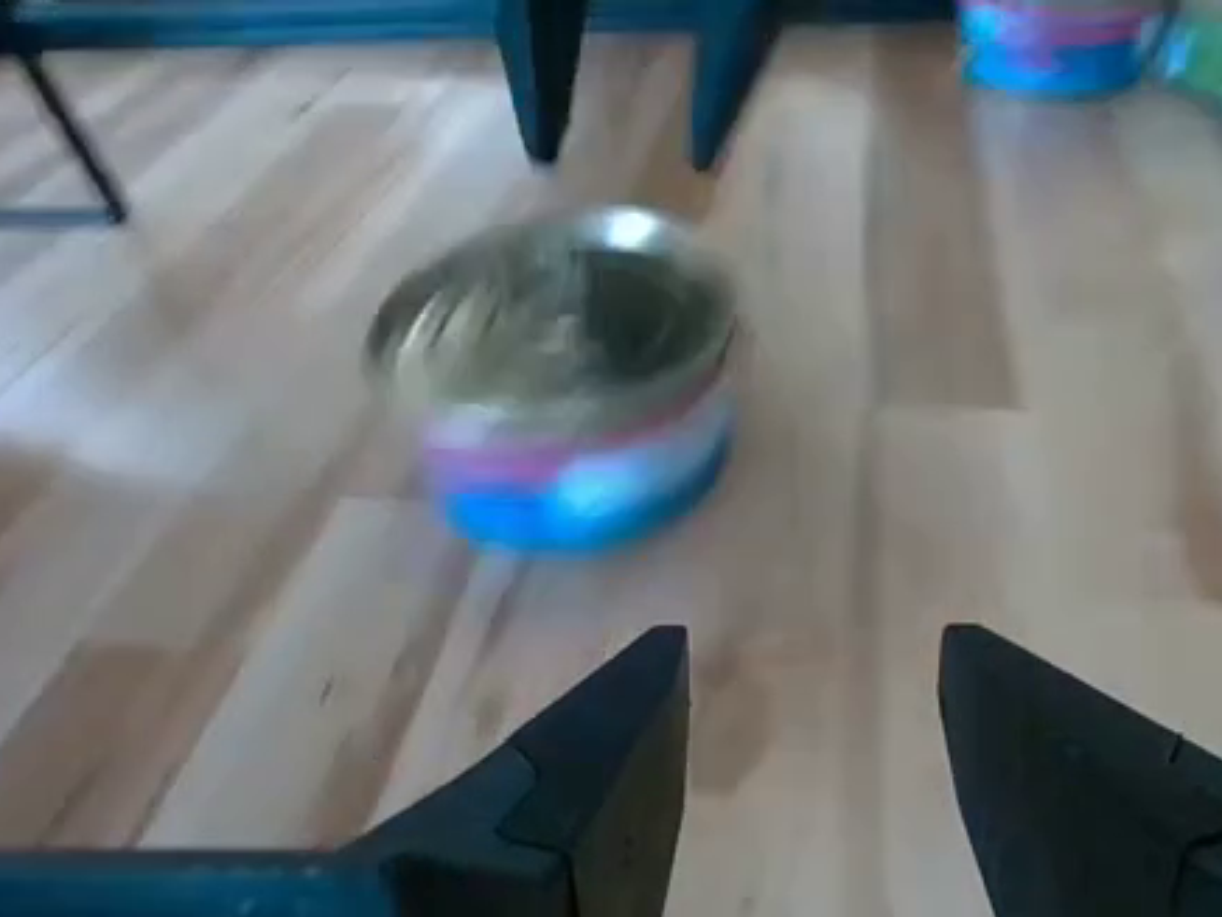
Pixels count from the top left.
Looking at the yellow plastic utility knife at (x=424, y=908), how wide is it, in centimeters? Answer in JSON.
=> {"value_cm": null}
